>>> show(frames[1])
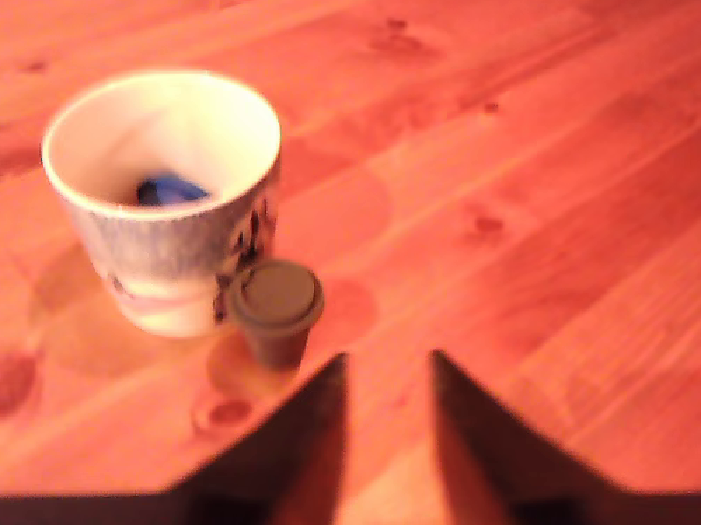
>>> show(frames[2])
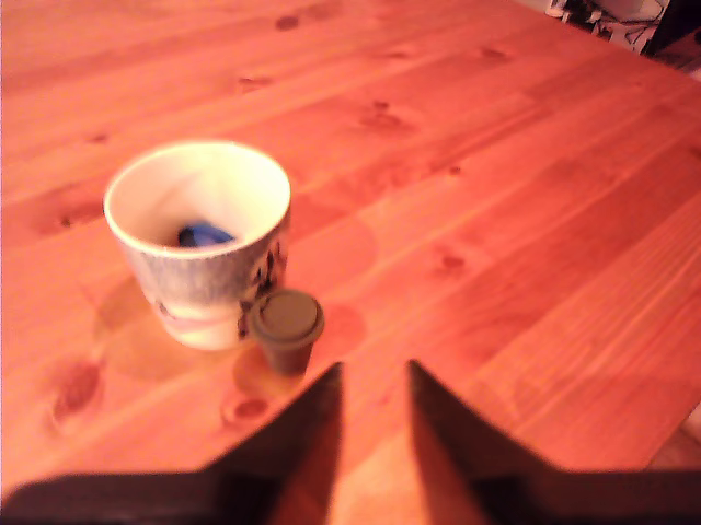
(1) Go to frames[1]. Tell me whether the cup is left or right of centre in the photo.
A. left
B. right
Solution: A
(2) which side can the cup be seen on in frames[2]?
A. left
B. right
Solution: A
